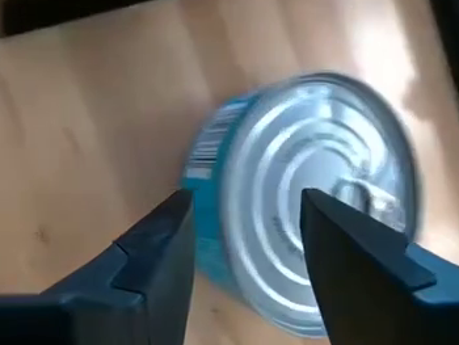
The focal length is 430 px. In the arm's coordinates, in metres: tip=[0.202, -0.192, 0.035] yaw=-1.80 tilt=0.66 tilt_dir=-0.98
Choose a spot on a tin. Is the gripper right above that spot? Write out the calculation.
Tin: pixel (306, 134)
Spot straight below the gripper: (225, 202)
Error right in the picture ~ 0.029 m
Error up in the picture ~ 0.021 m
Picture right, in the arm's axes = (cos(yaw), sin(yaw)) = (cos(-1.80), sin(-1.80)) = (-0.227, -0.974)
Picture up, in the arm's axes = (-sin(yaw), cos(yaw)) = (0.974, -0.227)
Move = error right * picture right + error up * picture up = 0.029 * (-0.227, -0.974) + 0.021 * (0.974, -0.227) = (0.014, -0.033) m
New position = tip + move = (0.202, -0.192) + (0.014, -0.033) = (0.216, -0.225) m
Length of the move = sqrt(0.014**2 + (-0.033)**2) = 0.036 m
Lined up (within 0.02 m)? 0.036 >= 0.02, so no
